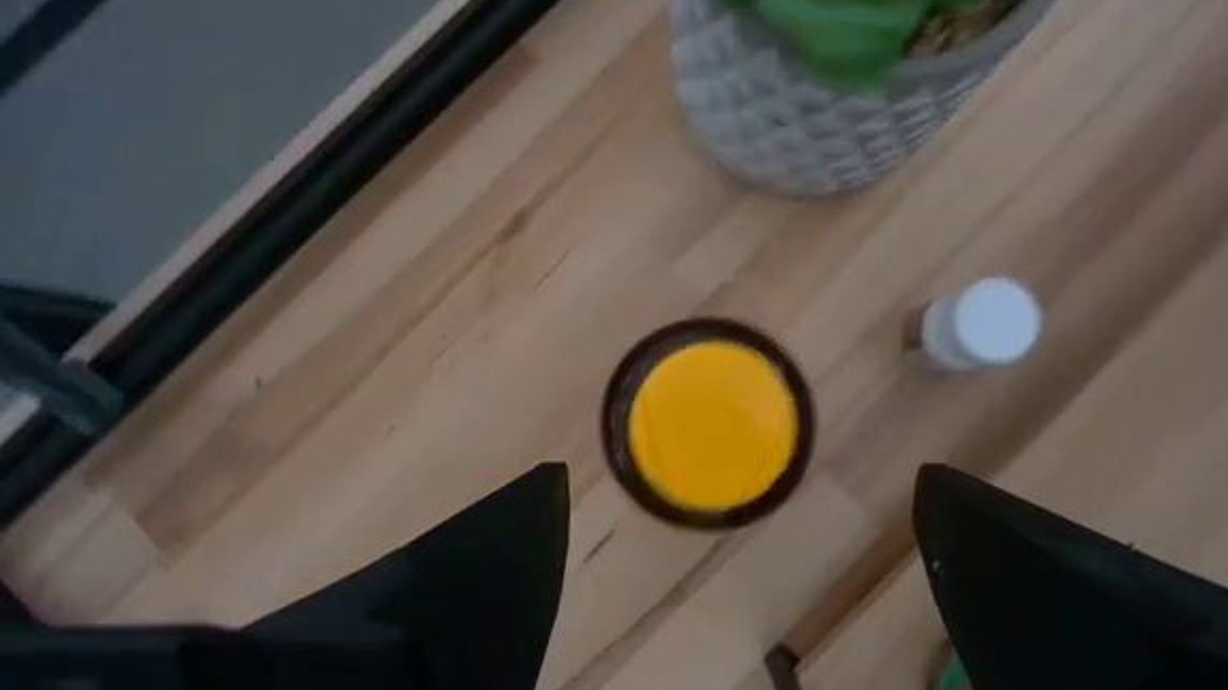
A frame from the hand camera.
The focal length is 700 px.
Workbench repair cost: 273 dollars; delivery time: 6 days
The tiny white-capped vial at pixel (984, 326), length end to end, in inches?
1.9 inches.
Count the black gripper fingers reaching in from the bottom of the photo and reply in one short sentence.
There are two black gripper fingers.
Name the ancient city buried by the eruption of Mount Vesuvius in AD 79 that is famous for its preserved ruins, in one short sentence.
The city was Pompeii.
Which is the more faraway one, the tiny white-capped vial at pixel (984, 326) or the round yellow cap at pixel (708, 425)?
The tiny white-capped vial.
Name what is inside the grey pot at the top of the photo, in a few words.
a plant with green leaves
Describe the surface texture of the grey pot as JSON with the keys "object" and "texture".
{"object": "grey pot", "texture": "woven"}
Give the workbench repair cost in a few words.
273 dollars
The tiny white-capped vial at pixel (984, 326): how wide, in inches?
1.3 inches.
